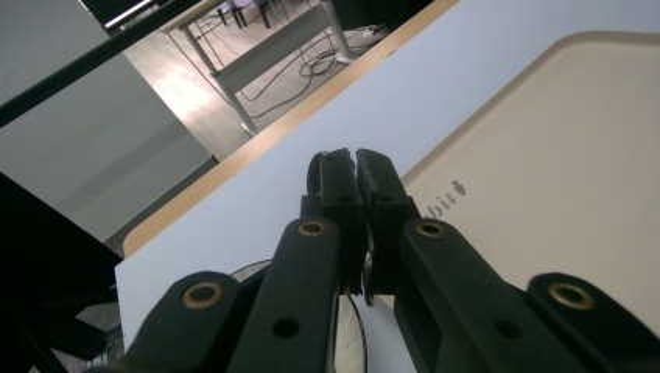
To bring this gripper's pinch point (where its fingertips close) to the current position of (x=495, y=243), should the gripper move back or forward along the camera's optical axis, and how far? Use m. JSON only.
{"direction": "forward", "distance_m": 0.156}

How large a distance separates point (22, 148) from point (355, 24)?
6.396ft

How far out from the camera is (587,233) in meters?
0.240

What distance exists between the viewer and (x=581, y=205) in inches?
10.06

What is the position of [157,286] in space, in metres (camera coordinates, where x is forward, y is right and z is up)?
(0.394, -0.202, -0.117)

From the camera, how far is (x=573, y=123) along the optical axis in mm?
310

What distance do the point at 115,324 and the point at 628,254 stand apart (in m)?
1.658

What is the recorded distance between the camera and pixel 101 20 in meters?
1.555

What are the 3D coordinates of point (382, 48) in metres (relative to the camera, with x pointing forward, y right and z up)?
(0.628, 0.097, 0.257)

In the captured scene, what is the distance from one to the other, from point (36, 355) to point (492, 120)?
1.533m

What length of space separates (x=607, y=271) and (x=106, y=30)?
1.934 m

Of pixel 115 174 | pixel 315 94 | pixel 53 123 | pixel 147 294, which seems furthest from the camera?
pixel 115 174

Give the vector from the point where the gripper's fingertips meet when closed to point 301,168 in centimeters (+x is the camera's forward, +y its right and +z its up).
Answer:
(33.2, -4.2, 1.9)

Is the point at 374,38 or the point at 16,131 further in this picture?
the point at 374,38

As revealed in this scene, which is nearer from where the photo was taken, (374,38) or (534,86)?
(534,86)

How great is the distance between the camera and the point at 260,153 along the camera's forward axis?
0.552 metres

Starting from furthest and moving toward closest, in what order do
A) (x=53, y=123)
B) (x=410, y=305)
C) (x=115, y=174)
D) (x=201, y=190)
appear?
(x=115, y=174) > (x=53, y=123) > (x=201, y=190) > (x=410, y=305)

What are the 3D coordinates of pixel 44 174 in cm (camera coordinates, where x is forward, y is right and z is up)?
(152.7, -130.2, 5.5)

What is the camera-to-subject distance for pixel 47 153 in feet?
4.940

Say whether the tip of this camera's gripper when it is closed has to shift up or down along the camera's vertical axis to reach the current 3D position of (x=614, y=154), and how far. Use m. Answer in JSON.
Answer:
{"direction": "up", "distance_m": 0.022}

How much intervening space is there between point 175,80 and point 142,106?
240.9cm

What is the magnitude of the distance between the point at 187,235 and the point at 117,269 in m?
0.111

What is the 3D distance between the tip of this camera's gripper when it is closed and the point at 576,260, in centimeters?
21.4

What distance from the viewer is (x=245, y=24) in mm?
4013

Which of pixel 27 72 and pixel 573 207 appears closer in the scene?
pixel 573 207

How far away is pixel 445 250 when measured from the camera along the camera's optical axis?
7.0cm

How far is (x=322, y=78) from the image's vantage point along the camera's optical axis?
2.364 meters
